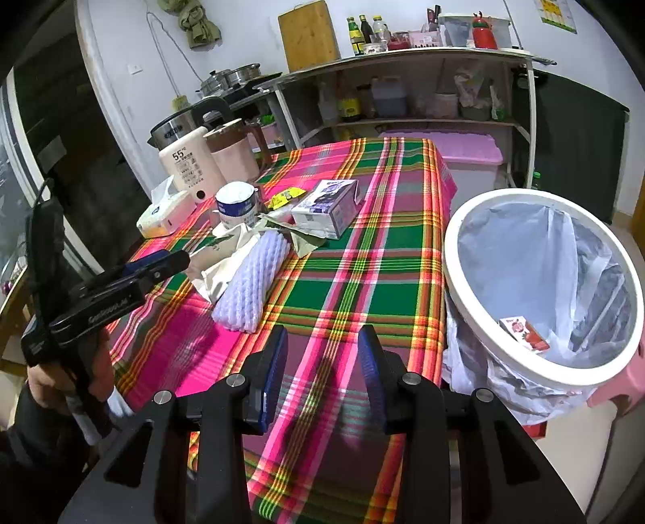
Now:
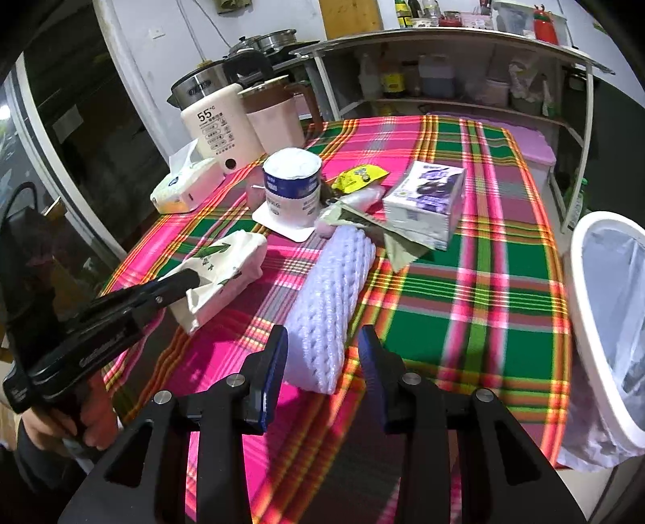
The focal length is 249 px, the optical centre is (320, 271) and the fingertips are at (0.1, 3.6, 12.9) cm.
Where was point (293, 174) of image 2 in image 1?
[234, 199]
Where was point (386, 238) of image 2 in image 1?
[292, 235]
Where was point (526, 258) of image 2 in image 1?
[404, 235]
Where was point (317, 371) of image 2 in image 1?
[245, 316]
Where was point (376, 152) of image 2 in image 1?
[309, 176]
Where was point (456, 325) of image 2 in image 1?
[336, 285]
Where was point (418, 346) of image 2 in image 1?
[308, 300]
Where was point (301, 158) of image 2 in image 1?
[240, 188]
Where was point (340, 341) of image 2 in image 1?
[260, 301]
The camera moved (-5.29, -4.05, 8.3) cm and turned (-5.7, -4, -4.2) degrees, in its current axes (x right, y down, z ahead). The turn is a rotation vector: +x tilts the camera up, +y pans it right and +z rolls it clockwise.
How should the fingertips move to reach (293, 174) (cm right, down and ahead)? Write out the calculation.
In image 1: (234, 199)
Lens distortion: too large to triangulate
Depth ≈ 18.1 cm
Right of the camera ≈ -2.1 cm
Down from the camera ≈ -7.5 cm
Offset = (right, down, depth) - fingertips = (-2.1, -7.5, 18.1) - (0.1, 3.6, 12.9) = (-2.2, -11.1, 5.2) cm
Between the fingers? no
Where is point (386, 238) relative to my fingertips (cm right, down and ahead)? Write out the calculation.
In image 1: (292, 235)
Lens distortion: small
With the camera's turn undone = (292, 235) rotated by (5.7, 4, 4.2) degrees = (313, 208)
Parallax in x = 313 - 386 = -73 px
Pixels from centre = 313 - 320 = -7 px
Depth = (focal length * move right - pixels from centre * move ahead) / parallax = (249 * (-5.29) - (-7) * 8.3) / (-73) = (-1317.21 - (-58.1)) / (-73) = -1259.11 / (-73) = 17.2 cm
Right of the camera ≈ 4.8 cm
Down from the camera ≈ -2.4 cm
Offset = (right, down, depth) - fingertips = (4.8, -2.4, 17.2) - (0.1, 3.6, 12.9) = (4.7, -6.0, 4.3) cm
Between the fingers? no
